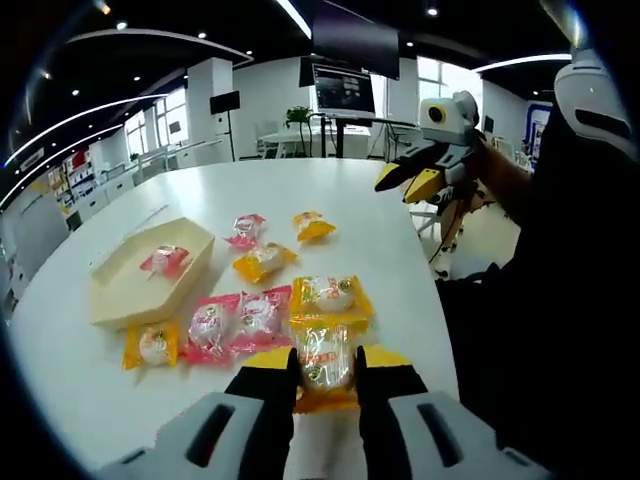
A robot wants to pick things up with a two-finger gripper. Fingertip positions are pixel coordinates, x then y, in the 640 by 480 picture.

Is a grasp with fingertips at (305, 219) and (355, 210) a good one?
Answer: No

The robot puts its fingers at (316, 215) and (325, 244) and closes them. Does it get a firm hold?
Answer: Yes

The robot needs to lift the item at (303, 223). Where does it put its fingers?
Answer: [[279, 232], [338, 223]]

